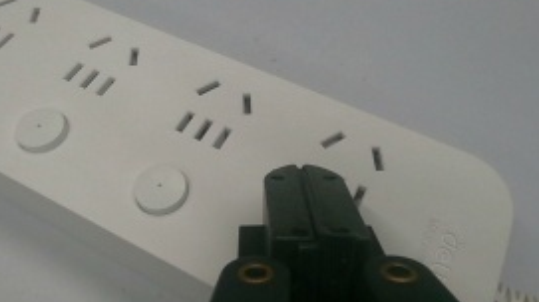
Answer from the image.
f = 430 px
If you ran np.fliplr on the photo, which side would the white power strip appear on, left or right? right
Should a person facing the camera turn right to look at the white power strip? yes
